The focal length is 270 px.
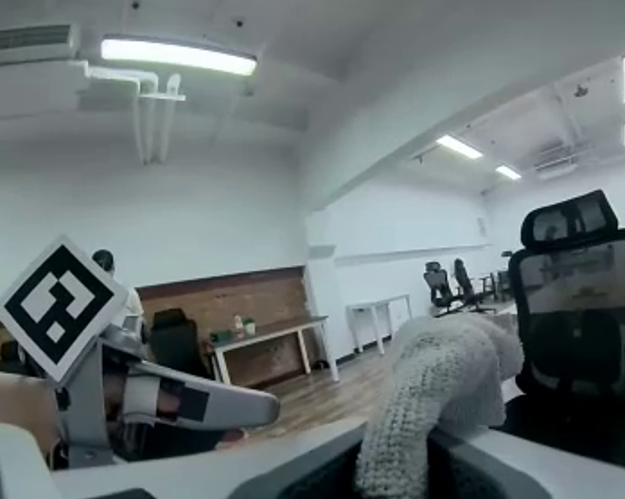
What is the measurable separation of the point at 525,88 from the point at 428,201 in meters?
3.768

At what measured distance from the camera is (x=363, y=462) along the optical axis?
0.072 meters

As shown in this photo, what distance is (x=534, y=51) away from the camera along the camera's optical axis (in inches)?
46.30

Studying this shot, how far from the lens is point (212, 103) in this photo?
2.918 m

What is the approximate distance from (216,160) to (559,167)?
6397mm

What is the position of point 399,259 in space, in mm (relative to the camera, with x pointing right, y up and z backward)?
(1482, -156, -4520)

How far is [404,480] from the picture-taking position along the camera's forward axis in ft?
0.209

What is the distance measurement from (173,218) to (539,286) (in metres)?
3.347

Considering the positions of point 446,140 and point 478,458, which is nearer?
point 478,458

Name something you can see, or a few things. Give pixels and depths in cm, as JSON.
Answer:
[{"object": "chair", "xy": [588, 331], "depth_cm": 51.0}]

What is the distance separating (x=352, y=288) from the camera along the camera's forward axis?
3925 mm

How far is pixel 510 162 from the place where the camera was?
182.95 inches

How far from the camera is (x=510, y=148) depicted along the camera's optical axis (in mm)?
4391

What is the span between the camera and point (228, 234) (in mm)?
3319

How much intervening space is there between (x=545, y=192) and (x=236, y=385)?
22.600ft

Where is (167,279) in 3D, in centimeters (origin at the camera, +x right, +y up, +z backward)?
(-155.3, -28.1, -293.1)

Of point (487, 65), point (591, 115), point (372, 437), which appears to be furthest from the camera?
point (591, 115)
